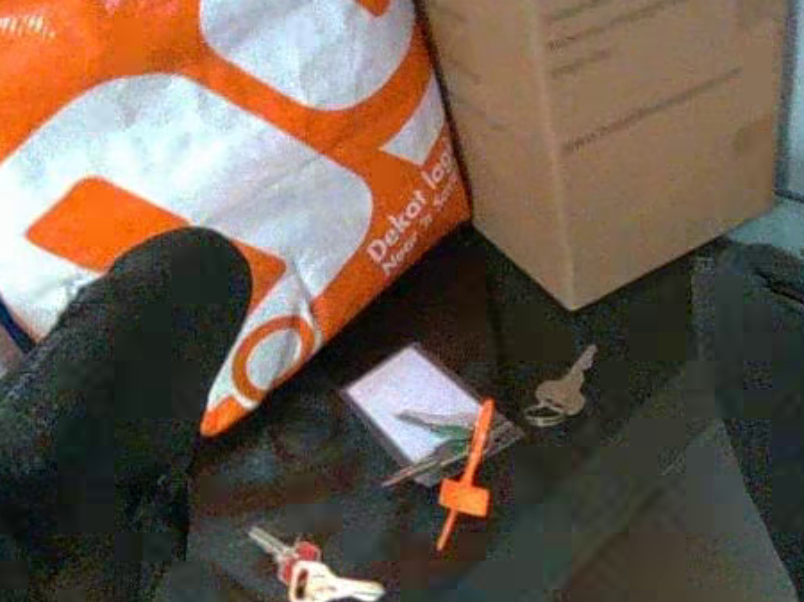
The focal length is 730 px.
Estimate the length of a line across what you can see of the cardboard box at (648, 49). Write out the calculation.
Physical span ≈ 21.2 cm
Endpoints: (435, 49), (785, 49)
Span in pixels = 785 − 435 = 350 px
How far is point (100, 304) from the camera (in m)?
0.076
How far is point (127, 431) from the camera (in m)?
0.070
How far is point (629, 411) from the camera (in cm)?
40.6
